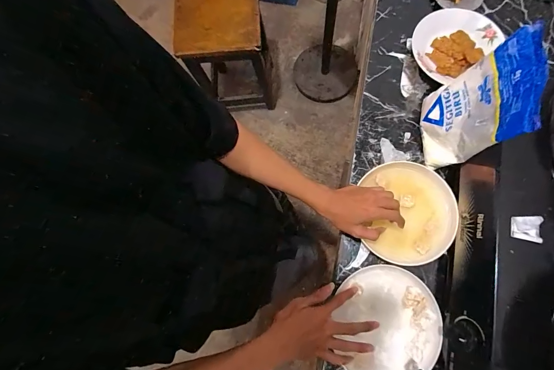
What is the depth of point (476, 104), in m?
0.452
